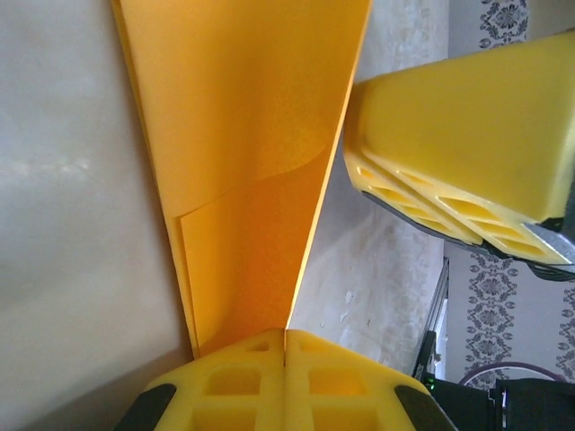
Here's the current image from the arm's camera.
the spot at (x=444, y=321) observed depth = 574 millimeters
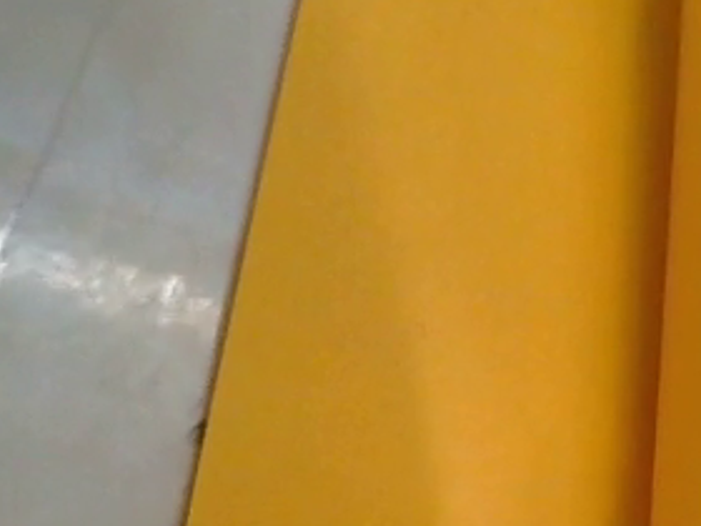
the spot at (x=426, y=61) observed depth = 71 millimeters
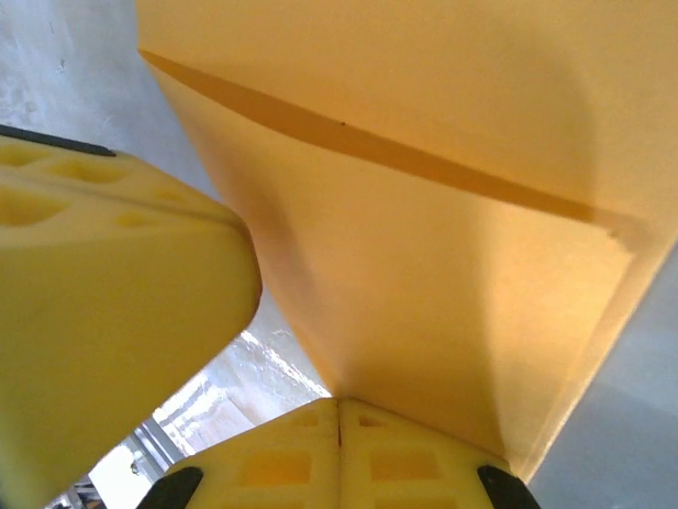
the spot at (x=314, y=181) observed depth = 71 millimeters
